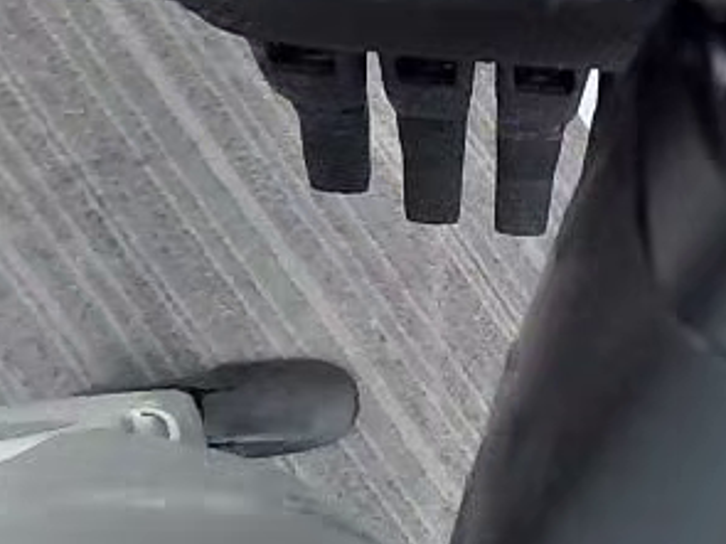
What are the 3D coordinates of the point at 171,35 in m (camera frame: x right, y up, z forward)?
(-0.142, 0.182, 0.616)

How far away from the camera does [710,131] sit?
51mm

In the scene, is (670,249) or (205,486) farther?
(205,486)

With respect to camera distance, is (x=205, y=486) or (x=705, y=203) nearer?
(x=705, y=203)

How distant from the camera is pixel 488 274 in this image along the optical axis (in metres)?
0.618

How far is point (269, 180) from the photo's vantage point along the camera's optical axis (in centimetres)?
61.4

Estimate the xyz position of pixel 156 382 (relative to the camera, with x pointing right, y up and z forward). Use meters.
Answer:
(-0.144, -0.079, 0.606)

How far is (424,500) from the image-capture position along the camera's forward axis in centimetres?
60.9

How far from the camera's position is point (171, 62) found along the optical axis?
24.24 inches

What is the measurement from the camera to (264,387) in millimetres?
602

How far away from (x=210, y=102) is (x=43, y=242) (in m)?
0.152

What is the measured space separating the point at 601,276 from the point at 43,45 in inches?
24.74

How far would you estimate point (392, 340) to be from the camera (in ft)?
2.008

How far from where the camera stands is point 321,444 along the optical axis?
1.990 feet

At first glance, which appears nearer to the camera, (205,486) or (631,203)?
(631,203)

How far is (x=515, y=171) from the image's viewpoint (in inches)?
5.38

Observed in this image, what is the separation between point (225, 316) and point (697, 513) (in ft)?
1.838

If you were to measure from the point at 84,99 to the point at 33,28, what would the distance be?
0.062 meters

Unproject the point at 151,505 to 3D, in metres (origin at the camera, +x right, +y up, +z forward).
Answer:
(-0.028, -0.032, 0.115)

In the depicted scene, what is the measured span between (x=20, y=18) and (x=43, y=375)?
0.259 metres

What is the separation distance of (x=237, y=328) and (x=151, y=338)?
58 mm
